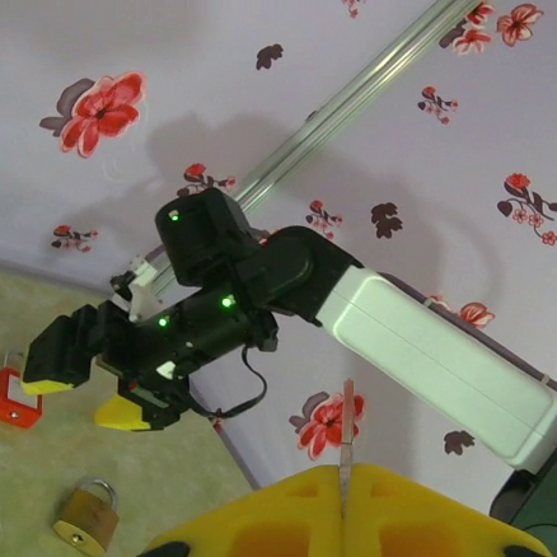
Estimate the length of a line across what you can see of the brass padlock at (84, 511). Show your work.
True size ≈ 4.7 cm
Edge pixels: (67, 501), (114, 528)
Apparent size = √((114 - 67)² + (528 - 501)²) = 54 px
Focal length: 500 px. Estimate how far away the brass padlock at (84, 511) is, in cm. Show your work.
Depth = focal length · true size / apparent size = 500 · 4.7 / 54 = 43.5 cm
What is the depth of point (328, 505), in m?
0.07
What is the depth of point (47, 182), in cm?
57.7
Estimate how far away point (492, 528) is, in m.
0.07
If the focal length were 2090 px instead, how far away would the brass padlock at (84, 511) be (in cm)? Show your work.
Depth = focal length · true size / apparent size = 2090 · 4.7 / 54 = 181.9 cm
